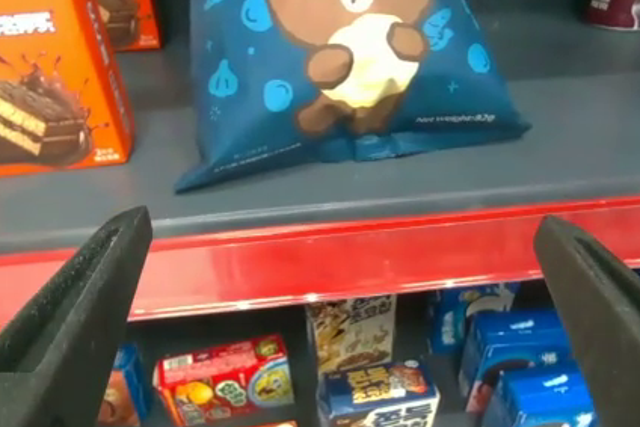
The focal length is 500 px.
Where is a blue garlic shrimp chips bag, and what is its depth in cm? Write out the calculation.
Position in the image: (344, 74)
Edges: (194, 83), (482, 39)
Span in pixels = sqrt((482 - 194)^2 + (83 - 39)^2) = 291 px
Physical span ≈ 15.5 cm
Distance from the camera = focal length * physical span / span in pixels = 500 * 15.5 / 291 = 26.6 cm
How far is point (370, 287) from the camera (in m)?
0.267
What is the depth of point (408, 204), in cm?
26.4
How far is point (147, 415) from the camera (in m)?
0.625
